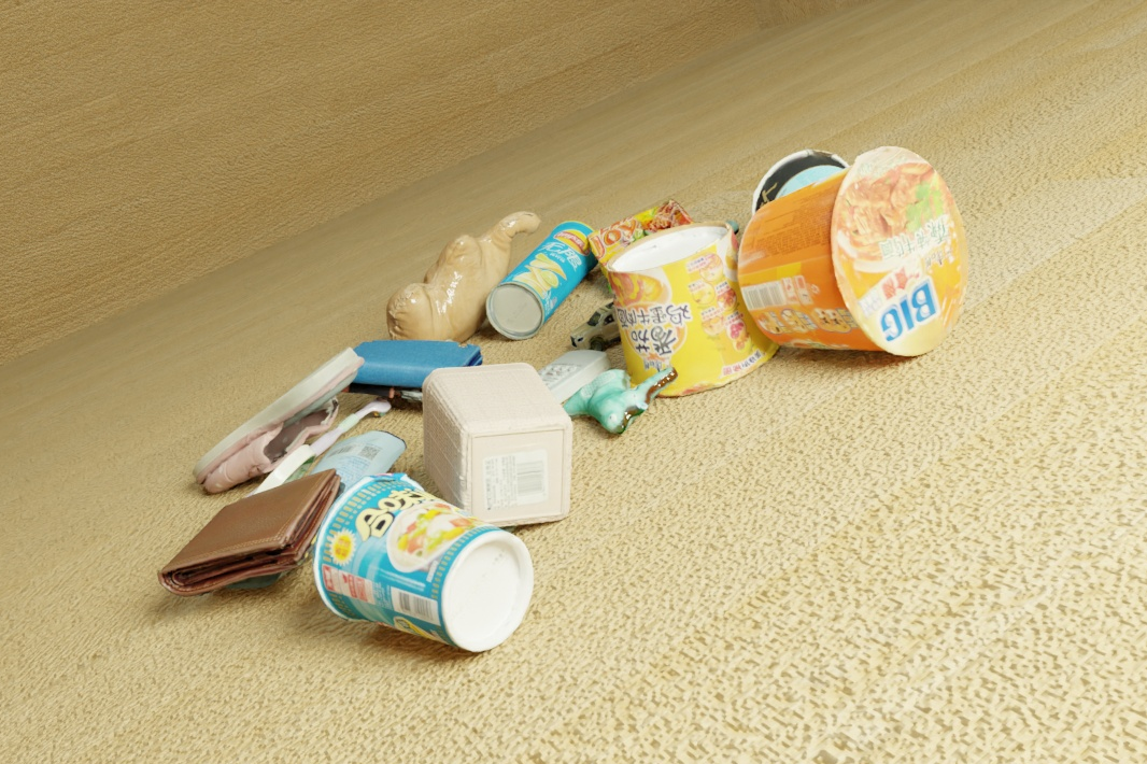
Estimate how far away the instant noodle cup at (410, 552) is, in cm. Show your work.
Opposite edges: (317, 531), (532, 587)
Real size ≈ 13.4 cm
Apparent size = sqrt((532 - 317)^2 + (587 - 531)^2) = 222 px
Focal length ≈ 990 px
Depth = focal length * real size / apparent size = 990 * 13.4 / 222 = 59.8 cm
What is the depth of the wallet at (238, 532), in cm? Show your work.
Opposite edges: (159, 581), (335, 470)
Real size ≈ 15.6 cm
Apparent size = sqrt((335 - 159)^2 + (581 - 470)^2) = 208 px
Depth = focal length * real size / apparent size = 990 * 15.6 / 208 = 74.2 cm
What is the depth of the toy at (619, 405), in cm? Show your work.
Opposite edges: (563, 407), (677, 374)
Real size ≈ 9.6 cm
Apparent size = sqrt((677 - 563)^2 + (407 - 374)^2) = 119 px
Depth = focal length * real size / apparent size = 990 * 9.6 / 119 = 79.9 cm
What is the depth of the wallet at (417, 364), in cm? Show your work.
Opposite edges: (355, 352), (482, 355)
Real size ≈ 13.0 cm
Apparent size = sqrt((482 - 355)^2 + (355 - 352)^2) = 127 px
Depth = focal length * real size / apparent size = 990 * 13.0 / 127 = 101.3 cm
